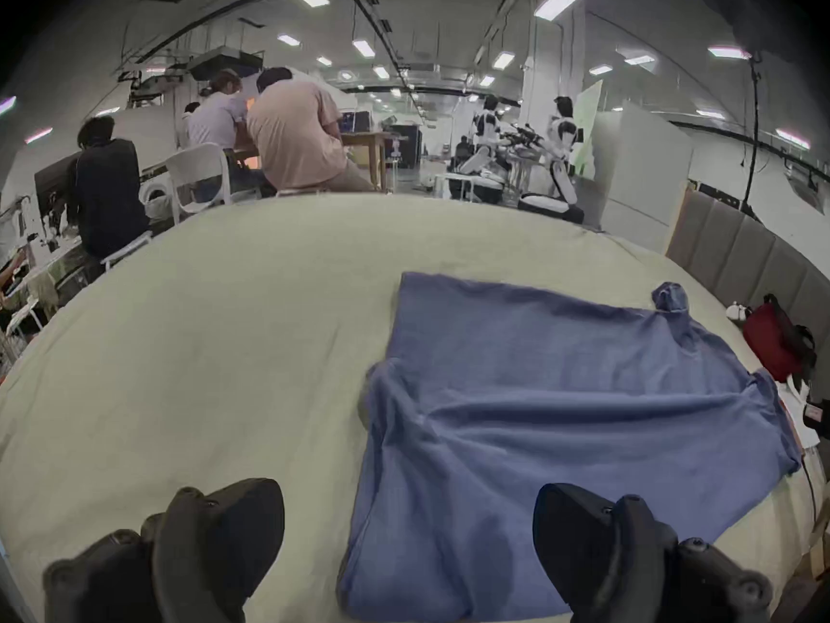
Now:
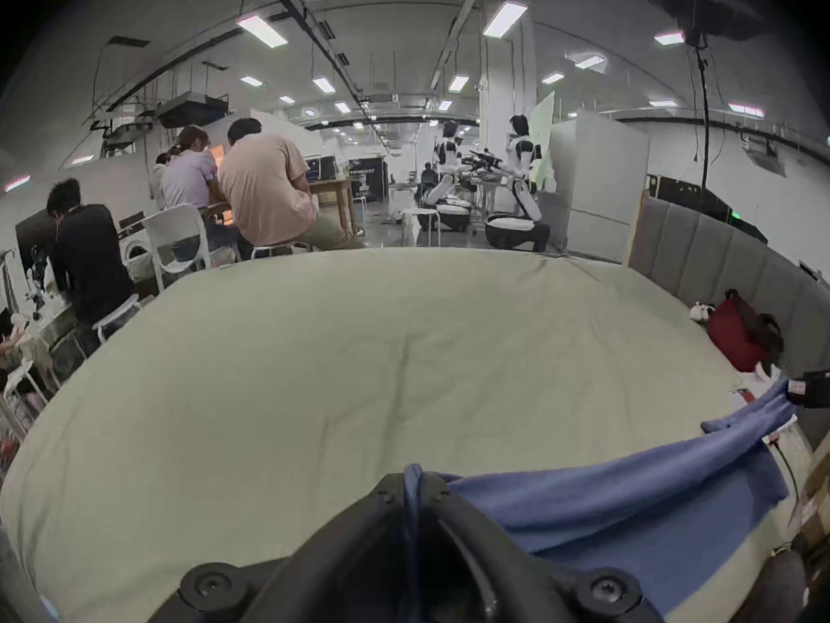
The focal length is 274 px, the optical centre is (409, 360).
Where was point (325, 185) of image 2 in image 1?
[357, 138]
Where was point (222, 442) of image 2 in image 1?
[198, 356]
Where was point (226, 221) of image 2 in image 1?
[251, 168]
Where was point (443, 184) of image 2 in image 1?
[479, 156]
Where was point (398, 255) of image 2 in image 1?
[430, 202]
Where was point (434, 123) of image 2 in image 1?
[475, 98]
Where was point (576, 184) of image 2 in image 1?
[615, 175]
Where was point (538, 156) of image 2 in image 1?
[580, 140]
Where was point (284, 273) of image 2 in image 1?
[307, 208]
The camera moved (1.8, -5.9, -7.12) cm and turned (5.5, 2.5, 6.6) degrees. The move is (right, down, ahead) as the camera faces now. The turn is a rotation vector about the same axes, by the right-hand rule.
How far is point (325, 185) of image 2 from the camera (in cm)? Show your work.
In image 1: (357, 138)
Lens distortion: too large to triangulate
Depth by eye ≈ 148.8 cm
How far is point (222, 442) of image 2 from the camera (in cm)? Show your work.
In image 1: (198, 356)
Lens distortion: too large to triangulate
Depth by eye ≈ 27.1 cm
